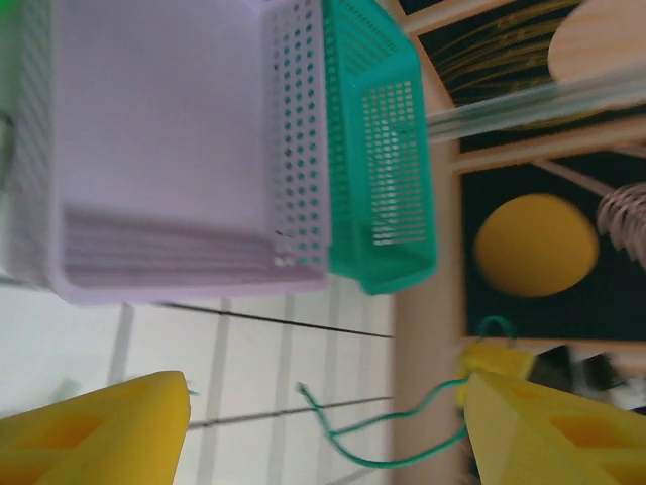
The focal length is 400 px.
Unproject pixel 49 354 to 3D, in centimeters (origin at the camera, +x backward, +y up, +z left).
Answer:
(-26.0, -7.2, 17.8)

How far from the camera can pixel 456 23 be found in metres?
0.572

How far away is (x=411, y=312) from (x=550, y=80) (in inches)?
18.51

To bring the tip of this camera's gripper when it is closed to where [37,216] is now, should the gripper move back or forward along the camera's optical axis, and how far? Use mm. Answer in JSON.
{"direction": "forward", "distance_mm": 118}

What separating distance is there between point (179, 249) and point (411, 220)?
0.386m

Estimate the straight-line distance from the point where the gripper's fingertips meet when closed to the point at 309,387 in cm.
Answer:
42.3

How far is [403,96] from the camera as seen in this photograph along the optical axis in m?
0.622

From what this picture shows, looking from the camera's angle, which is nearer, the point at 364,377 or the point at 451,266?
the point at 364,377

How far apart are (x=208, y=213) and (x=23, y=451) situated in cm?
32.7

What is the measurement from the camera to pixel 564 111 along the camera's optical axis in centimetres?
68.7

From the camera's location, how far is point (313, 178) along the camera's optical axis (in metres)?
0.411

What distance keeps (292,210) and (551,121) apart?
0.553 metres

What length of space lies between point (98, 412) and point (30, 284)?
0.760ft

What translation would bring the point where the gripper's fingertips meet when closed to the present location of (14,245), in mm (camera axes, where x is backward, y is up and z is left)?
(-146, 34, 187)

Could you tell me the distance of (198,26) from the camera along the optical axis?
38.3cm

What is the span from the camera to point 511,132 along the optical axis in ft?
2.421

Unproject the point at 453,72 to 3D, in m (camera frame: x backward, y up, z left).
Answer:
(-0.670, 0.291, -0.224)

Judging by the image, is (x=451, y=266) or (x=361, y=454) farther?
(x=451, y=266)

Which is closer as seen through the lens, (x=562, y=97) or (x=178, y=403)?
(x=178, y=403)

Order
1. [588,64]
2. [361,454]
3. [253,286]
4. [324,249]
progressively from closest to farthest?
1. [253,286]
2. [324,249]
3. [361,454]
4. [588,64]

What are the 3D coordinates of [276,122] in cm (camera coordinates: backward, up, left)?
(-44.2, 13.5, 5.0)

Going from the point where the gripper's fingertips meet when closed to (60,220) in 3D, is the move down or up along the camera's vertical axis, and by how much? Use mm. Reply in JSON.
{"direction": "up", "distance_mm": 46}

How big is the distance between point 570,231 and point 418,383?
0.362m

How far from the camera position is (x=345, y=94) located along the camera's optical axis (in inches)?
16.10

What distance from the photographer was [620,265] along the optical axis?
599 millimetres

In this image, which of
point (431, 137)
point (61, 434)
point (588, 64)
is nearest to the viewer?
point (61, 434)

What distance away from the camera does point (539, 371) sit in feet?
0.776
